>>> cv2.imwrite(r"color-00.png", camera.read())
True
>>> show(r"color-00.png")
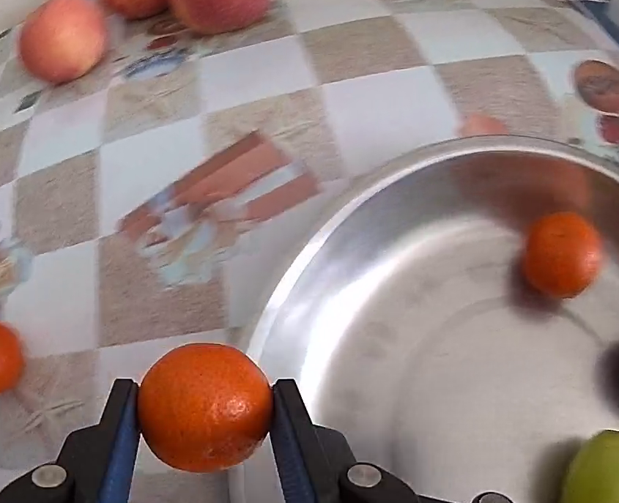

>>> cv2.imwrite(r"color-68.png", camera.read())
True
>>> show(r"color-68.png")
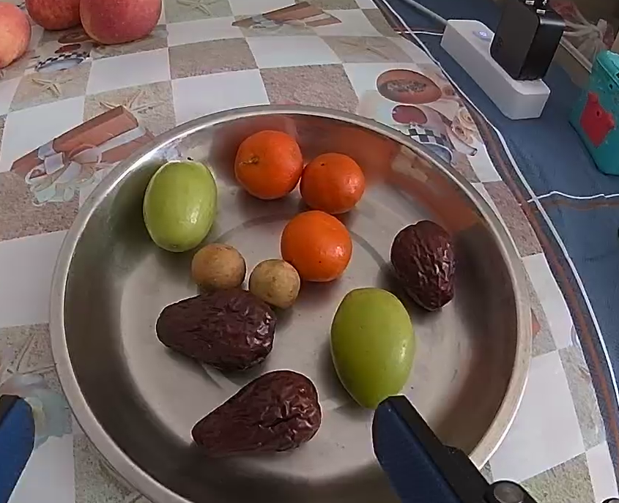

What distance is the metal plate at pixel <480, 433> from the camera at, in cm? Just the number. 17.4
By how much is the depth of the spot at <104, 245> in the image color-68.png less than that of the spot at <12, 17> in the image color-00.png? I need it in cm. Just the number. 14.3
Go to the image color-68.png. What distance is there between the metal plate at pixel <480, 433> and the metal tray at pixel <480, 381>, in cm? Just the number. 3.5
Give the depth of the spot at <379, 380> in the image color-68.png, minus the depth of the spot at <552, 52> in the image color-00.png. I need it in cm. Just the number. -4.6
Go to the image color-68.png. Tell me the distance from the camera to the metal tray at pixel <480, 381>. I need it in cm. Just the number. 20.5
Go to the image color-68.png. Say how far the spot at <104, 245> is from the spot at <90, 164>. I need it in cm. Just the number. 8.3
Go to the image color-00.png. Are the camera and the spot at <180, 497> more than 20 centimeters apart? No
